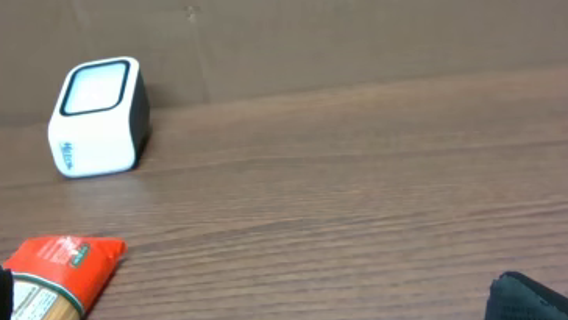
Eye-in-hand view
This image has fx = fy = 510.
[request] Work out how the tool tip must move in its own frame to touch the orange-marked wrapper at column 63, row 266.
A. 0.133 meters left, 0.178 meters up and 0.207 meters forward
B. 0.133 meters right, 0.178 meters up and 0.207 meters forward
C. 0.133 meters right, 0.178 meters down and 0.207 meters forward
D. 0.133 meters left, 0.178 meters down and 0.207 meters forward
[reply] D
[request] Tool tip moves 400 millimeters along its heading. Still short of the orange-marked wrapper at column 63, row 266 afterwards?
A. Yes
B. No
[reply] B
